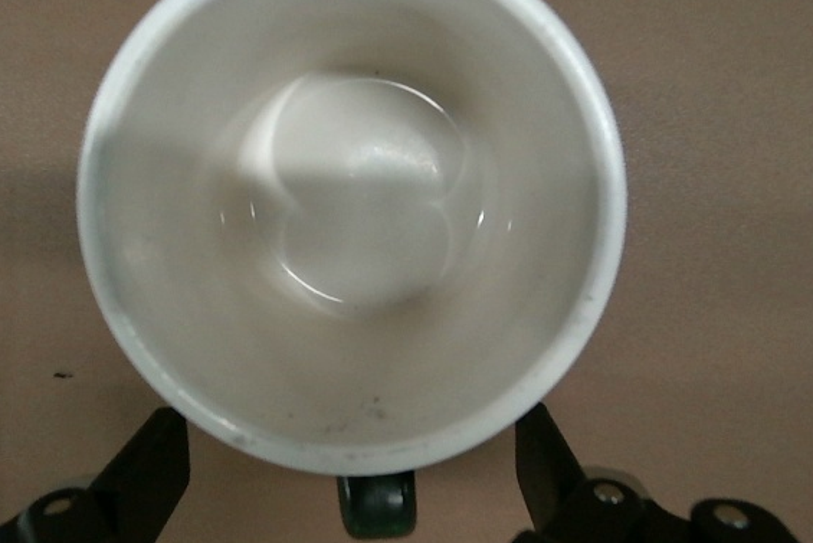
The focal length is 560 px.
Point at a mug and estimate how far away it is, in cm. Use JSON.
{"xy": [351, 174], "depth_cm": 17.3}
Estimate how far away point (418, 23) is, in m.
0.123
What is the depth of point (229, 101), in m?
0.142
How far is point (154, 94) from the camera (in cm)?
10.8
